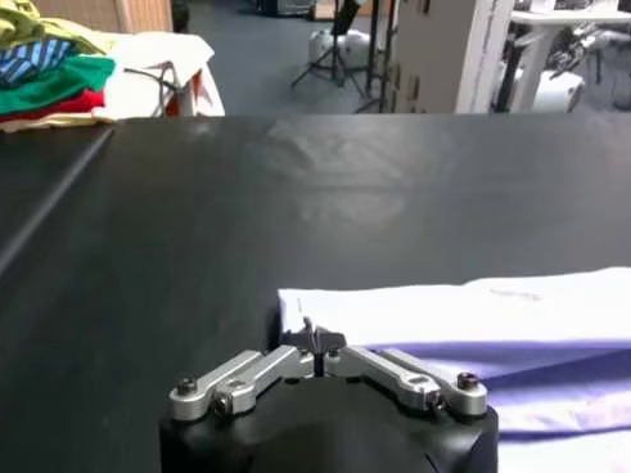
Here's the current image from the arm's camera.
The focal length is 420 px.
Operator: Where in the image can you see any cloth? It may not be in the frame, in which case answer 'can't see it'.
Robot: <503, 321>
